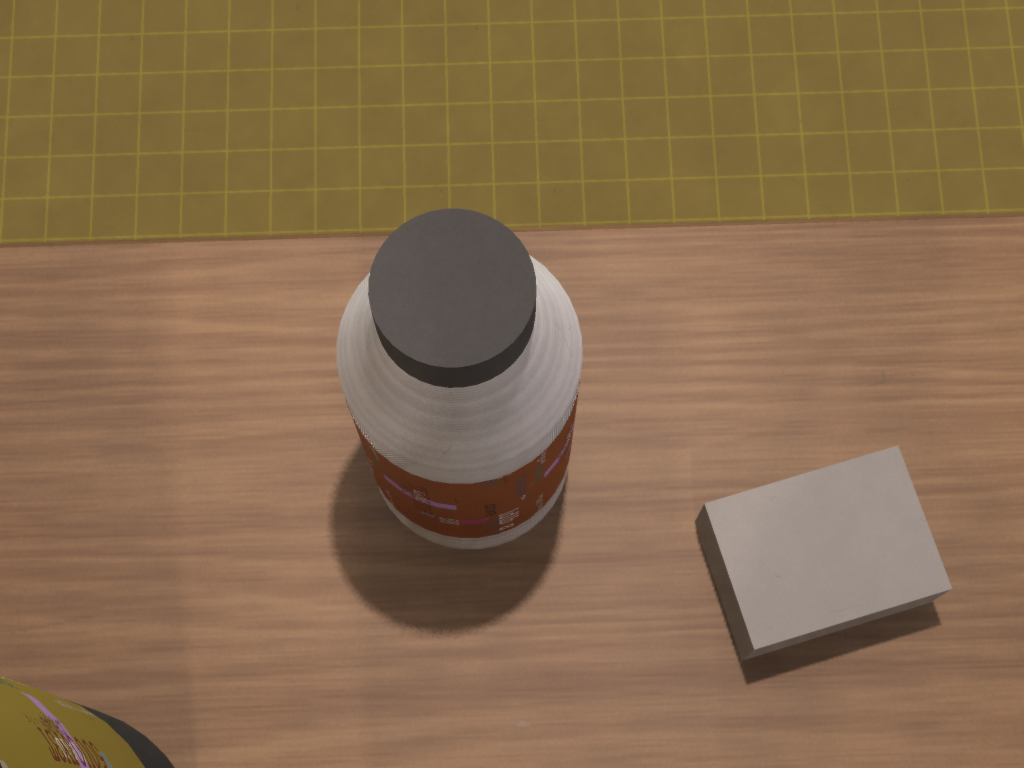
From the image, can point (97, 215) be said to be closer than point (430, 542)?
No

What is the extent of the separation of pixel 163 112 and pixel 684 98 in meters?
0.410

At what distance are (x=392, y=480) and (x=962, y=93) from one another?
1.047m

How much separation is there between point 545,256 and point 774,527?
0.310 ft

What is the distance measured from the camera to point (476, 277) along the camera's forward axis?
0.294 meters

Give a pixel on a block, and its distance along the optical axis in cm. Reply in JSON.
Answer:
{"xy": [821, 552], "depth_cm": 38.3}

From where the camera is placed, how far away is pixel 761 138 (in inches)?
50.73

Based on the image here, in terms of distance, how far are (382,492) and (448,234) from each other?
0.381 ft

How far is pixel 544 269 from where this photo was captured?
1.091 feet

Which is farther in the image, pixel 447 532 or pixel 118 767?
pixel 447 532

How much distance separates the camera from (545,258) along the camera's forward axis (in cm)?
42.7

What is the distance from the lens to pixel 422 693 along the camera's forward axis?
0.396 meters

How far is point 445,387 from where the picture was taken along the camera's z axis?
0.305 metres

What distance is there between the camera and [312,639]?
400 millimetres

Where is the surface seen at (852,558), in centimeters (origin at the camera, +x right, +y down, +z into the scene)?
(7.9, 4.0, 38.3)

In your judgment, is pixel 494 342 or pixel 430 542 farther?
pixel 430 542

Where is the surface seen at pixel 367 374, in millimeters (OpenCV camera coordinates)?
(-28, -2, 317)

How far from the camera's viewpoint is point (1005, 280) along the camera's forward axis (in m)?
0.425
